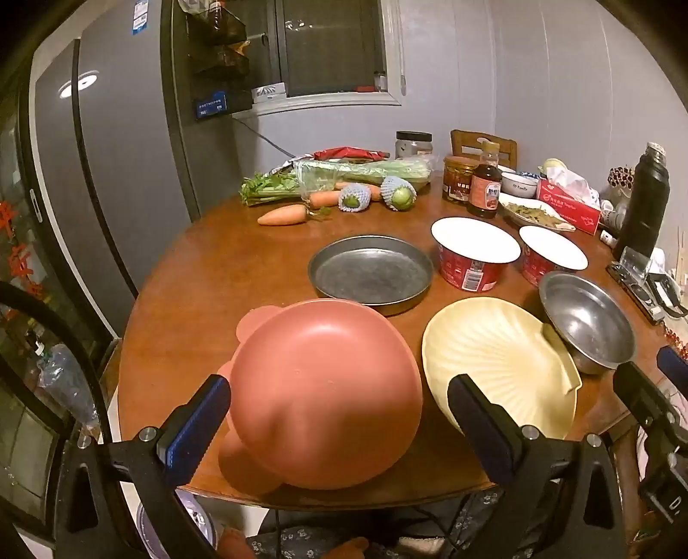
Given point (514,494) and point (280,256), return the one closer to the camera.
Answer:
Point (514,494).
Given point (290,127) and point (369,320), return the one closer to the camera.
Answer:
Point (369,320).
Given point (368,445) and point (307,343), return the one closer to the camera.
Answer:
Point (368,445).
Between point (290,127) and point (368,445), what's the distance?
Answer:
148.9 cm.
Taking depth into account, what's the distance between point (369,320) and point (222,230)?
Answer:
37.0 cm.
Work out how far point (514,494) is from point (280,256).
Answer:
35.3 cm.
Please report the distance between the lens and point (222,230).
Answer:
44.9 cm.
